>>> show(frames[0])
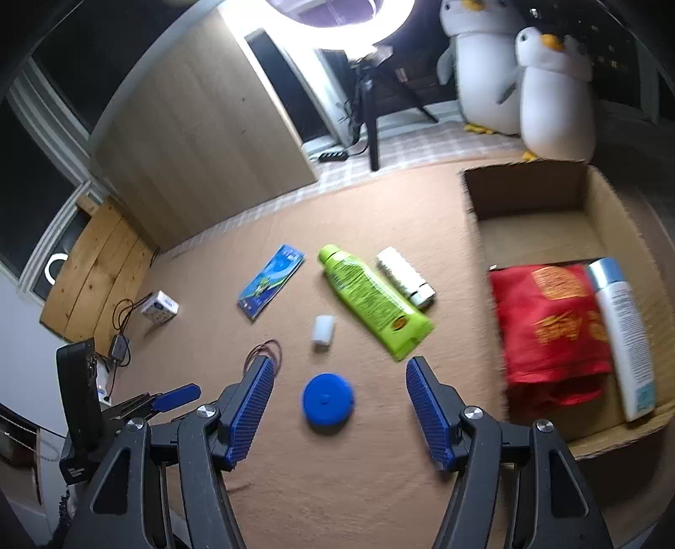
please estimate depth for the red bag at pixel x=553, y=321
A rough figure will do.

About 13 centimeters.

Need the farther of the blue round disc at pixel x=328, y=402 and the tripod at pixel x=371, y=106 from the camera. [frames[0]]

The tripod.

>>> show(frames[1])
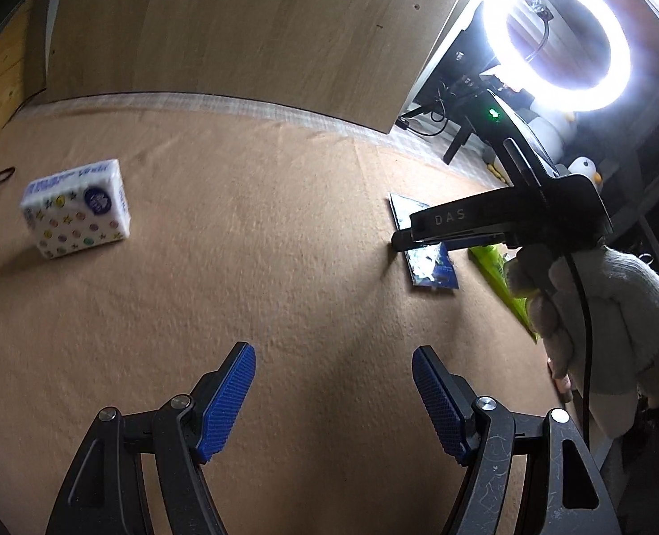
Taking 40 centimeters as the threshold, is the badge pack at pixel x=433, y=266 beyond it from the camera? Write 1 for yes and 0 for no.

0

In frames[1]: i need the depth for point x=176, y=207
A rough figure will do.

About 18 centimeters.

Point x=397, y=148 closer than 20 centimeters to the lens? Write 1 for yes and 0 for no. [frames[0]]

0

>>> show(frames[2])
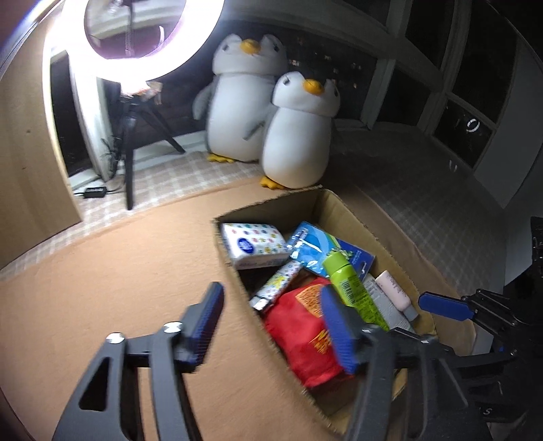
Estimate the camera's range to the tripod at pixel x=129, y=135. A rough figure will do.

About 26 centimeters.

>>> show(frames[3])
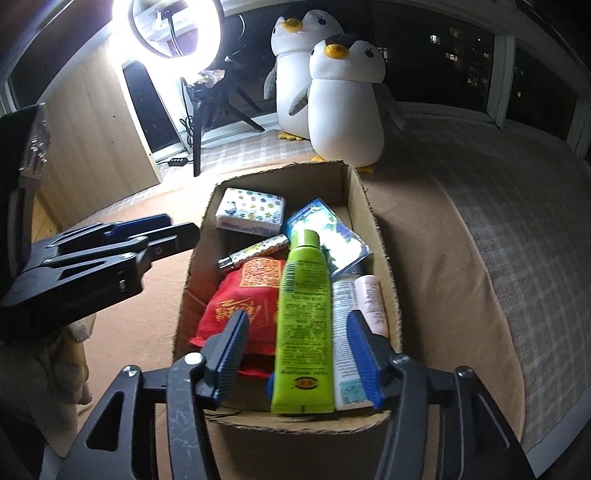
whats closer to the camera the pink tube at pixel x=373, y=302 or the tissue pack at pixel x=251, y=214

The pink tube.

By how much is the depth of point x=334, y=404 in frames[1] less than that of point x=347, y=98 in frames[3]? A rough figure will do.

8 centimeters.

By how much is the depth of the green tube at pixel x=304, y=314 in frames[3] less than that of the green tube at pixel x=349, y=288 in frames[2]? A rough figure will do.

3 centimeters.

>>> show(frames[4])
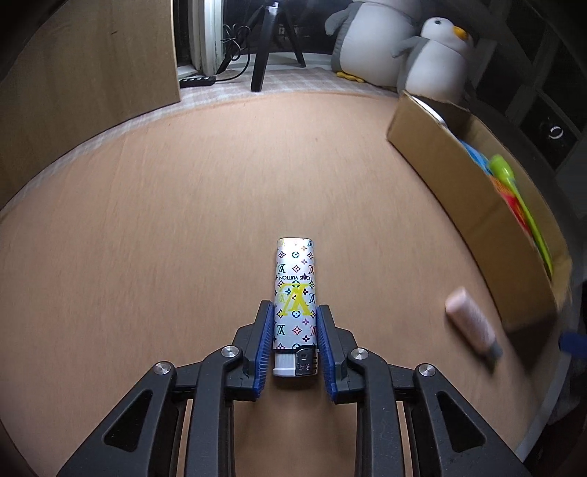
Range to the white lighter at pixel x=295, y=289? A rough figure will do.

About 12 centimeters.

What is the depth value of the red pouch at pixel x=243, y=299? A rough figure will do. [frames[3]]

About 18 centimeters.

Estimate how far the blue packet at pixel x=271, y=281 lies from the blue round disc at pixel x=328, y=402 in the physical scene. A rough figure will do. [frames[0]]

About 19 centimeters.

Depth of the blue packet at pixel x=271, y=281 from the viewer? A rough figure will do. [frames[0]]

About 35 centimeters.

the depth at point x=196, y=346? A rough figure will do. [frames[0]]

About 37 centimeters.

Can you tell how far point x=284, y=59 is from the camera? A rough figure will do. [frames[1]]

About 27 centimeters.

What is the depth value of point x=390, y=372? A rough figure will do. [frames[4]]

About 7 centimeters.

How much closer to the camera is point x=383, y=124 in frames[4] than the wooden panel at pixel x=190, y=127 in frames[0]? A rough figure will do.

12 centimeters.

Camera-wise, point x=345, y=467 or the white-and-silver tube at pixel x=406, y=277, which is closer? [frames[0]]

Point x=345, y=467.

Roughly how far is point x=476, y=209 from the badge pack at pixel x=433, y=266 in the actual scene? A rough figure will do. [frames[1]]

About 11 centimeters.

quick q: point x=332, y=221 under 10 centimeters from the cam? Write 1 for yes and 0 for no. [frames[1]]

0

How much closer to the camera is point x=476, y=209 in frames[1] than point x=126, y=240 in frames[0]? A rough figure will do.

47 centimeters.

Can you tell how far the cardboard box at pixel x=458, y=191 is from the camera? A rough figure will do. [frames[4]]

About 16 centimeters.

